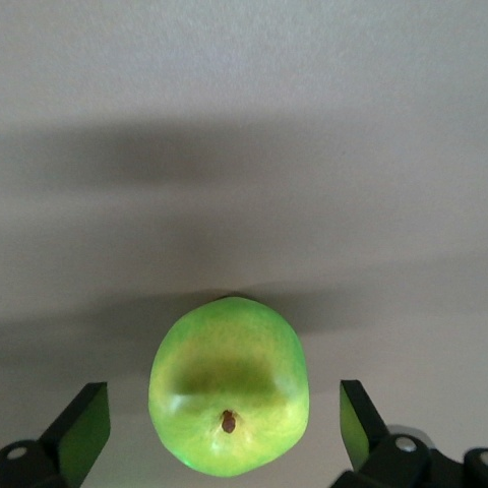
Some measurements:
Prompt: how far do I still have to push forward to be even with the apple
In centimetres, please.
Response: About 0.9cm

